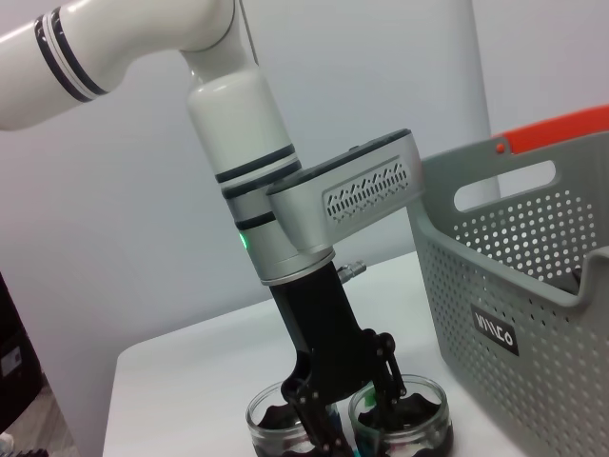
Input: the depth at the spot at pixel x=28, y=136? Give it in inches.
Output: The camera is 28.6 inches from the spot at pixel x=28, y=136.
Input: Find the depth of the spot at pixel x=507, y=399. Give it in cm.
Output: Roughly 41.6 centimeters from the viewpoint.
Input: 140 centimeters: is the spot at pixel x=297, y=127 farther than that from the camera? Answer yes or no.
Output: No.
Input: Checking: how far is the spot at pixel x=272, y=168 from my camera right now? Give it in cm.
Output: About 39.0 centimeters from the camera.
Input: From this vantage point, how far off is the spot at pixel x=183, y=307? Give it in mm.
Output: Somewhere near 825 millimeters.
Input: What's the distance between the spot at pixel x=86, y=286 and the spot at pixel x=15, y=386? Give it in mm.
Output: About 278 millimeters, straight-line.
